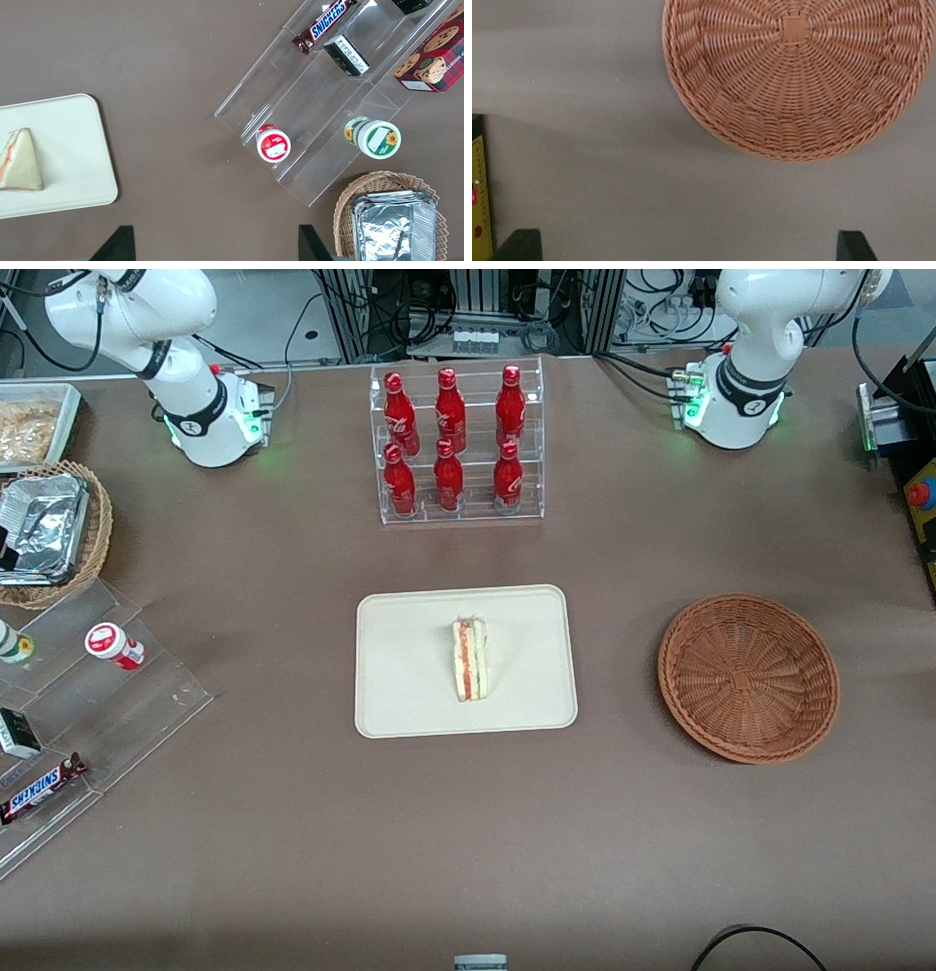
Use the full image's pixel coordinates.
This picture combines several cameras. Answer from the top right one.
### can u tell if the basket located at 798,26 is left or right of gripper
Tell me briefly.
right

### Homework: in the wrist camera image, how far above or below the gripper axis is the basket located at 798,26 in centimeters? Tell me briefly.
4.0 cm up in the wrist view.

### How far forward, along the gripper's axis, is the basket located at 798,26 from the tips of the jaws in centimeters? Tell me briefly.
42.9 cm from the fingertips.

